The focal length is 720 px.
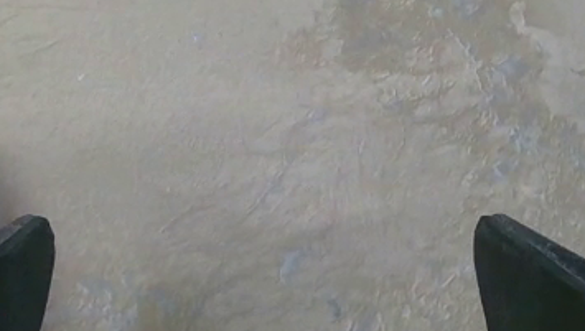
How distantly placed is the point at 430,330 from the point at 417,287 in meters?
0.013

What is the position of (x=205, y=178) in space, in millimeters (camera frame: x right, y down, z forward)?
(-27, 4, 215)

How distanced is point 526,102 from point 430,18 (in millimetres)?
45

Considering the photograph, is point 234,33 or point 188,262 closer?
point 188,262

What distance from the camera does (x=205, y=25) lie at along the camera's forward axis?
24.2 cm

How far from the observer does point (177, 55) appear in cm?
23.4

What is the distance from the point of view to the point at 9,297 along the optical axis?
122 millimetres

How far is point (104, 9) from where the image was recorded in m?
0.238

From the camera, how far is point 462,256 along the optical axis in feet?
0.714

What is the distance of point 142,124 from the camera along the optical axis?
0.220 meters

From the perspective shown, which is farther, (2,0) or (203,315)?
(2,0)

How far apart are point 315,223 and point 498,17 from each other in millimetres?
112

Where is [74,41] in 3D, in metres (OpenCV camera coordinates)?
(-0.071, -0.040, 0.230)

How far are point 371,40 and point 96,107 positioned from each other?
3.81 inches

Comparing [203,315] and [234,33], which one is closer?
[203,315]

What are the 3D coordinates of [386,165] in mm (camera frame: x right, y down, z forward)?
(29, 0, 228)

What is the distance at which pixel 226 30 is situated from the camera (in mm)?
242

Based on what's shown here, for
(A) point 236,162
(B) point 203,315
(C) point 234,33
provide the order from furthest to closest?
(C) point 234,33, (A) point 236,162, (B) point 203,315

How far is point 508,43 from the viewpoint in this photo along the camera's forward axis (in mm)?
260

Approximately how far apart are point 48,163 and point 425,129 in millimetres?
119

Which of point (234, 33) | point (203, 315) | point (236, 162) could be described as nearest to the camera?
point (203, 315)

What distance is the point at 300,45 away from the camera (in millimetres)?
244

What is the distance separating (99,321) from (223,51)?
0.318 feet
